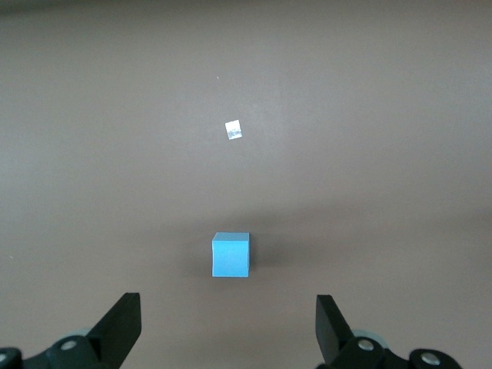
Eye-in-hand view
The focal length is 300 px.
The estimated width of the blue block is 59 mm.
